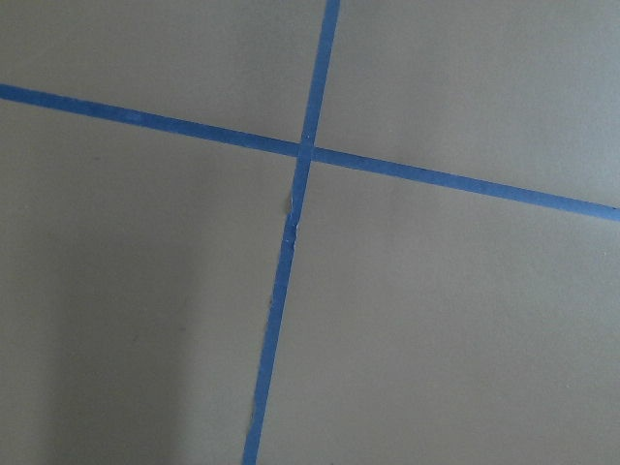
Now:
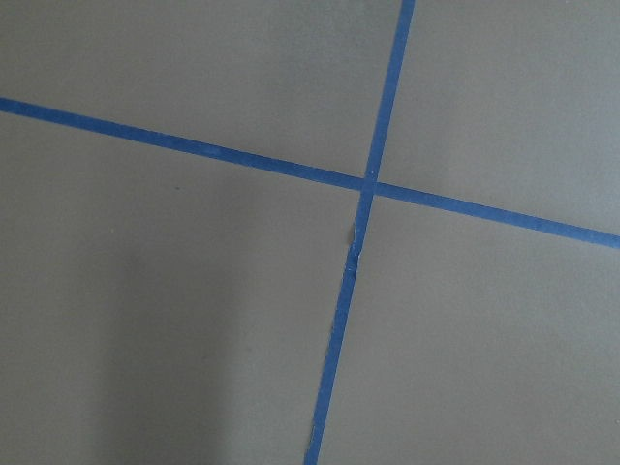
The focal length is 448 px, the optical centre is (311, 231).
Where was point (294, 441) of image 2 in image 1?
[234, 421]
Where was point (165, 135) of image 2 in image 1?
[80, 100]
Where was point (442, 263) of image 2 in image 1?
[384, 231]
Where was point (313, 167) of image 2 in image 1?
[245, 132]
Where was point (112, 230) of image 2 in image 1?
[26, 205]
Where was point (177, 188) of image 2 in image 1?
[97, 158]
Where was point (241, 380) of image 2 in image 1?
[176, 361]
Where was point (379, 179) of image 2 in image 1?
[316, 144]
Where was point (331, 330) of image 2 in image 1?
[270, 305]
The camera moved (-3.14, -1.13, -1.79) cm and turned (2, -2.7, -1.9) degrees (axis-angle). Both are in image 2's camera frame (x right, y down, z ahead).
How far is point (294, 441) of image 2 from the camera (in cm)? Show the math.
In image 1: (234, 421)
Lens distortion: small
Corrected for the turn = (234, 421) rotated by (-2, 2.7, 1.9) degrees = (248, 436)
Disparity in x = 248 - 294 = -46 px
Pixels from centre = 248 - 311 = -63 px
Depth = (focal length * move right - pixels from centre * move ahead) / disparity = (448 * (-3.14) - (-63) * (-1.79)) / (-46) = (-1406.72 - 112.77) / (-46) = -1519.49 / (-46) = 33.0 cm
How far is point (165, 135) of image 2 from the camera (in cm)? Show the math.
In image 1: (80, 100)
Lens distortion: small
Corrected for the turn = (80, 100) rotated by (-2, 2.7, 1.9) degrees = (112, 113)
Disparity in x = 112 - 165 = -53 px
Pixels from centre = 112 - 311 = -199 px
Depth = (focal length * move right - pixels from centre * move ahead) / disparity = (448 * (-3.14) - (-199) * (-1.79)) / (-53) = (-1406.72 - 356.21) / (-53) = -1762.93 / (-53) = 33.3 cm
